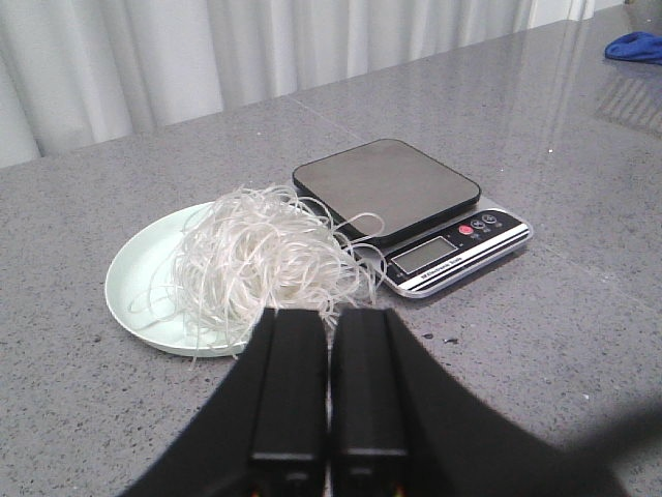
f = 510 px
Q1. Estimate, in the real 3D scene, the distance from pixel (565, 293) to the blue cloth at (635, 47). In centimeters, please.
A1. Roughly 64.4 cm

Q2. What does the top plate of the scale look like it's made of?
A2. brushed metal, probably steel

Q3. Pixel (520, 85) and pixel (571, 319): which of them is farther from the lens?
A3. Pixel (520, 85)

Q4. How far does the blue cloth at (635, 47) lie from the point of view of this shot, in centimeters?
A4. Roughly 84.0 cm

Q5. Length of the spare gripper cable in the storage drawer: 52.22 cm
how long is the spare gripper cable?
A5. The spare gripper cable is 52.22 cm long.

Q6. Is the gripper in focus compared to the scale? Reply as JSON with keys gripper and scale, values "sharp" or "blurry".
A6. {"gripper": "blurry", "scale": "sharp"}

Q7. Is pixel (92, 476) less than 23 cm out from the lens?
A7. Nope

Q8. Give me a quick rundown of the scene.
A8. A pale plate piled with thin white noodle-like strands sits on a grey speckled surface, with some strands hanging over the rim. A digital kitchen scale is right next to it, and something blue lies near the far edge. The dark gripper is in the foreground at the bottom of the frame.

